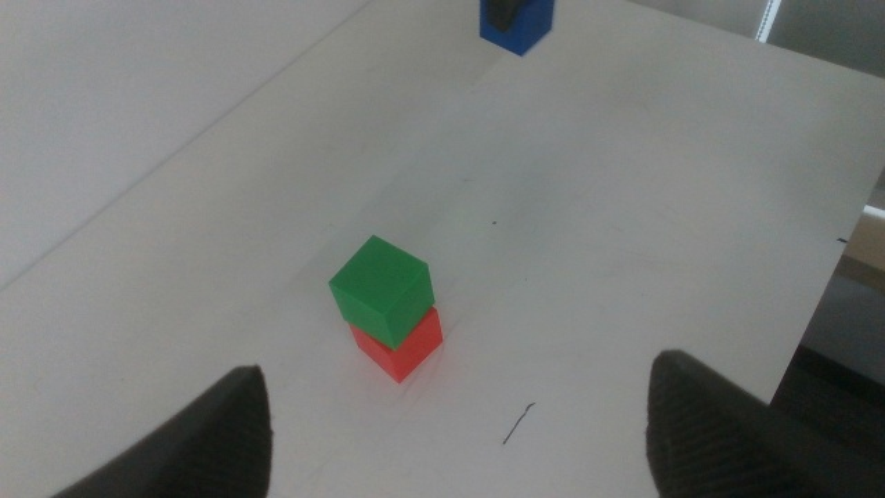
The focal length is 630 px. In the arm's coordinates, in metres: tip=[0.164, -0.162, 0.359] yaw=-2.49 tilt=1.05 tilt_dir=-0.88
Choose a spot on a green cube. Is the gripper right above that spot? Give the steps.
Green cube: at (380, 288)
Spot straight below the gripper: below the image
Offset right in the image ≈ -0.066 m
Offset up in the image ≈ 0.196 m
Image right, in the arm's axes = (cos(yaw), sin(yaw)) = (cos(-2.49), sin(-2.49)) = (-0.795, -0.606)
Image up, in the arm's axes = (-sin(yaw), cos(yaw)) = (0.606, -0.795)
Move = offset right × image right + offset up × image up = -0.066 × (-0.795, -0.606) + 0.196 × (0.606, -0.795) = (0.171, -0.116) m
New position = tip + move = (0.164, -0.162) + (0.171, -0.116) = (0.335, -0.278) m
Length of the move = √(0.171² + (-0.116)²) = 0.207 m
Lined up (within 0.02 m)? 0.207 ≥ 0.02, so no
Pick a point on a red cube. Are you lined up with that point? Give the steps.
Red cube: at (405, 349)
Spot straight below the gripper: below the image
Offset right in the image ≈ -0.059 m
Offset up in the image ≈ 0.190 m
Image right, in the arm's axes = (cos(yaw), sin(yaw)) = (cos(-2.49), sin(-2.49)) = (-0.795, -0.606)
Image up, in the arm's axes = (-sin(yaw), cos(yaw)) = (0.606, -0.795)
Move = offset right × image right + offset up × image up = -0.059 × (-0.795, -0.606) + 0.190 × (0.606, -0.795) = (0.162, -0.115) m
New position = tip + move = (0.164, -0.162) + (0.162, -0.115) = (0.326, -0.277) m
Length of the move = √(0.162² + (-0.115)²) = 0.199 m
Lined up (within 0.02 m)? 0.199 ≥ 0.02, so no
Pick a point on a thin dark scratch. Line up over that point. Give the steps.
Thin dark scratch: at (516, 423)
Spot straight below the gripper: below the image
Offset right in the image ≈ 0.018 m
Offset up in the image ≈ 0.145 m
Image right, in the arm's axes = (cos(yaw), sin(yaw)) = (cos(-2.49), sin(-2.49)) = (-0.795, -0.606)
Image up, in the arm's axes = (-sin(yaw), cos(yaw)) = (0.606, -0.795)
Move = offset right × image right + offset up × image up = 0.018 × (-0.795, -0.606) + 0.145 × (0.606, -0.795) = (0.074, -0.126) m
New position = tip + move = (0.164, -0.162) + (0.074, -0.126) = (0.238, -0.288) m
Length of the move = √(0.074² + (-0.126)²) = 0.146 m
Lined up before moving (within 0.02 m)? 0.146 ≥ 0.02, so no
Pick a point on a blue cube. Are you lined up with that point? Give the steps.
Blue cube: at (533, 28)
Spot straight below the gripper: below the image
Offset right in the image ≈ 0.057 m
Offset up in the image ≈ 0.385 m
Image right, in the arm's axes = (cos(yaw), sin(yaw)) = (cos(-2.49), sin(-2.49)) = (-0.795, -0.606)
Image up, in the arm's axes = (-sin(yaw), cos(yaw)) = (0.606, -0.795)
Move = offset right × image right + offset up × image up = 0.057 × (-0.795, -0.606) + 0.385 × (0.606, -0.795) = (0.188, -0.341) m
New position = tip + move = (0.164, -0.162) + (0.188, -0.341) = (0.352, -0.503) m
Length of the move = √(0.188² + (-0.341)²) = 0.389 m
Lined up (within 0.02 m)? 0.389 ≥ 0.02, so no
